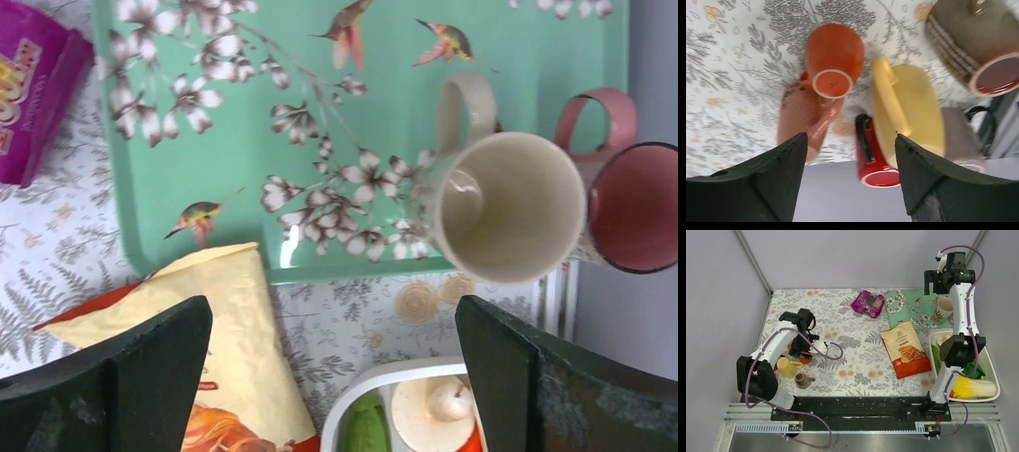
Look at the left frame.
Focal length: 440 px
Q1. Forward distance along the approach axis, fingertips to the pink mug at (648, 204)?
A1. ~5.8in

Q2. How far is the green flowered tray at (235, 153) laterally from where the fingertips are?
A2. Left: 3.4in

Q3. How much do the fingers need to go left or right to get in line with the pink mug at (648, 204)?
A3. Right: 9.0in

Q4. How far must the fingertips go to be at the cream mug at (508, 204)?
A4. ~9.6in

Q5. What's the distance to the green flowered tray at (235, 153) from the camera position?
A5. ~15.2in

